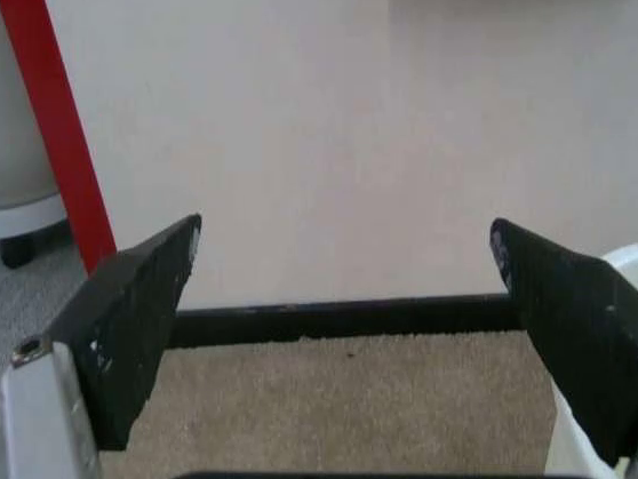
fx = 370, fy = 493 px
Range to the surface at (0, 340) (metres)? 0.637 metres
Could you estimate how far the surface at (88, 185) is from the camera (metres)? 0.649 metres
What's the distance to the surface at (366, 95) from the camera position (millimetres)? 442 millimetres
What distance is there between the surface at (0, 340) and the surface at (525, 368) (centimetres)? 86.1 centimetres
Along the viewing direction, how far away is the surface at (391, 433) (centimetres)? 48.8 centimetres
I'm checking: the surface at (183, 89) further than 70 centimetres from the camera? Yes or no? No
